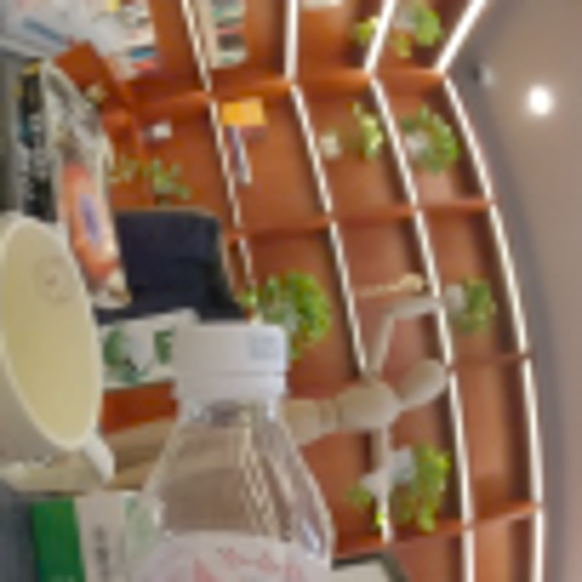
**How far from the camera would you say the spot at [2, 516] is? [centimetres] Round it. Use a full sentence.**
Relative to the camera, the spot at [2, 516] sits at a depth of 25 cm.

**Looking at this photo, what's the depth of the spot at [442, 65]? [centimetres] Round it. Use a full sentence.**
The spot at [442, 65] appears at a camera distance of 243 cm.

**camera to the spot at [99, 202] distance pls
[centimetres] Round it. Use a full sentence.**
The range from the camera to the spot at [99, 202] is 48 cm.

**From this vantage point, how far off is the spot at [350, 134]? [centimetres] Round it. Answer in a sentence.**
The distance between the camera and the spot at [350, 134] comes out to 253 cm.

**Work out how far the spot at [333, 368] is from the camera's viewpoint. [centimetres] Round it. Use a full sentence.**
From where the picture was taken, the spot at [333, 368] is about 238 cm away.

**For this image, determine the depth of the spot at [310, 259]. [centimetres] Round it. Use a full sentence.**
The spot at [310, 259] lies at roughly 248 cm from the camera.

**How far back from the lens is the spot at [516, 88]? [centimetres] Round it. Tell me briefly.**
The spot at [516, 88] is at a depth of 219 cm.

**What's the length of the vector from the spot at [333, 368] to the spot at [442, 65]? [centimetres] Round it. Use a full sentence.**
The segment joining the spot at [333, 368] and the spot at [442, 65] has a length of 176 cm.

